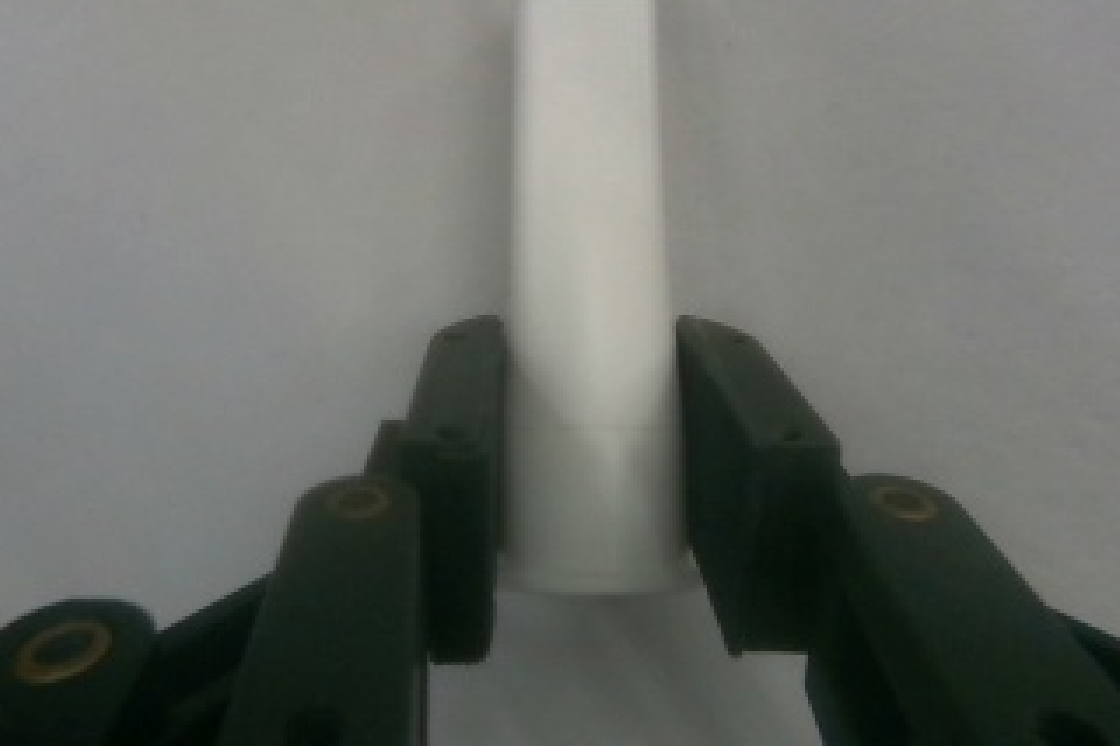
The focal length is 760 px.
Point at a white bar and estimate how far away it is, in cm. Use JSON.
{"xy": [586, 169], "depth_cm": 8.3}
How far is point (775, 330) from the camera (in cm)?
11.7
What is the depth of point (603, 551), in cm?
7.2
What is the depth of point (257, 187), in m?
0.122
